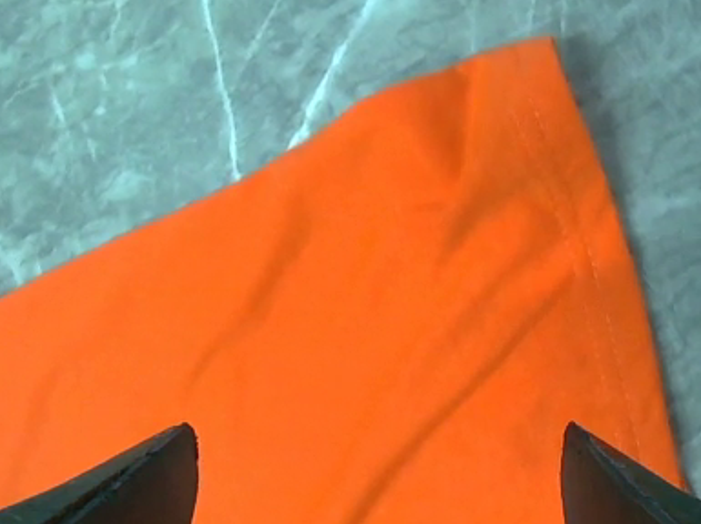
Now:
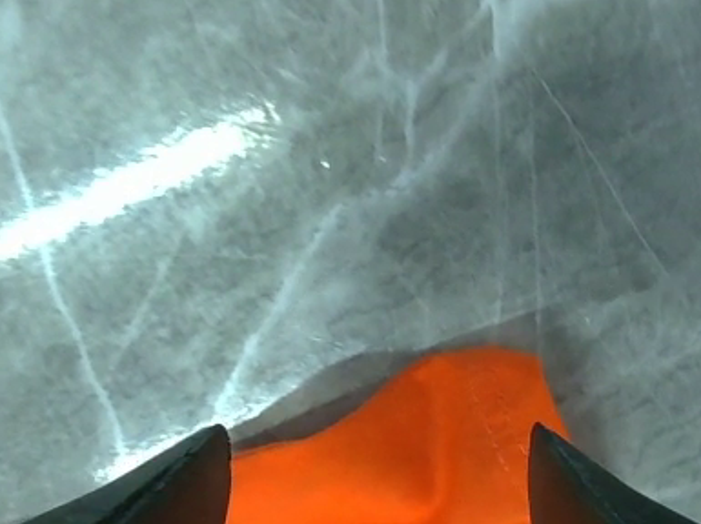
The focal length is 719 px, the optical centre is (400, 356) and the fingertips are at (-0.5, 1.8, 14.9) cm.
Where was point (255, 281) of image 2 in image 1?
out of view
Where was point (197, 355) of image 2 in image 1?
[299, 65]
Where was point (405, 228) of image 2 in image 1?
out of view
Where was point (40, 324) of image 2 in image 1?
[193, 41]
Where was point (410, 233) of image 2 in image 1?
out of view
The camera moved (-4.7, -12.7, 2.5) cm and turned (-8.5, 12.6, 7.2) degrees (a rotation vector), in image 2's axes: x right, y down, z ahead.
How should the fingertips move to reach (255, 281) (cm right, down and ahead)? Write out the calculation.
Match in image 1: out of view, so can't triangulate
Depth ≈ 18.2 cm
Right of the camera = (x - centre x) × depth / focal length = (255 - 400) × 18.2 / 719 = -3.7 cm
Down from the camera = (y - centre y) × depth / focal length = (281 - 356) × 18.2 / 719 = -1.9 cm
Offset = (right, down, depth) - fingertips = (-3.7, -1.9, 18.2) - (-0.5, 1.8, 14.9) = (-3.2, -3.7, 3.3) cm
Would closing now pinch that exact spot? no
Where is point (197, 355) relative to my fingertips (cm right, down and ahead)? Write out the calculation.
Match in image 1: (299, 65)
Lens distortion: small
With the camera's turn undone = (299, 65) rotated by (8.5, -12.6, -7.2) degrees = (65, -65)
Disparity in y = -65 - 355 = -420 px
Pixels from centre = -65 - 356 = -421 px
Depth = (focal length × move down - pixels from centre × move ahead) / disparity = (719 × (-12.7) - (-421) × 2.5) / (-420) = (-9131.3 - (-1052.5)) / (-420) = -8078.8 / (-420) = 19.2 cm
Right of the camera = (x - centre x) × depth / focal length = (197 - 400) × 19.2 / 719 = -5.4 cm
Down from the camera = (y - centre y) × depth / focal length = (355 - 356) × 19.2 / 719 = 0.0 cm
Offset = (right, down, depth) - fingertips = (-5.4, 0.0, 19.2) - (-0.5, 1.8, 14.9) = (-4.9, -1.8, 4.3) cm
Would closing now pinch that exact spot? no
